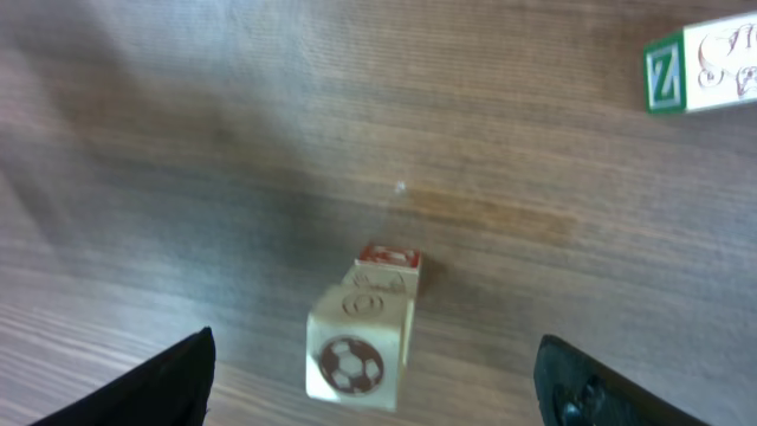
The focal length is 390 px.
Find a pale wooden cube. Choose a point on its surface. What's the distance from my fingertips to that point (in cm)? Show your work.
Where the fingertips would meet: at (373, 353), depth: about 9.5 cm
Pale wooden cube: at (358, 320), depth: about 12.3 cm
Forward = object depth - fingertip depth = 12.3 - 9.5 = 2.8 cm
Right of the fingertips: about -0.5 cm
Down from the fingertips: about 0.0 cm
Straight-line distance = sqrt(forward^2 + right^2 + down^2) = sqrt(2.8^2 + (-0.5)^2 + 0.0^2) = 2.8 cm
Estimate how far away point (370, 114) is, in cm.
19.6
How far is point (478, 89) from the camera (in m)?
0.184
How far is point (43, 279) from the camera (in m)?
0.255
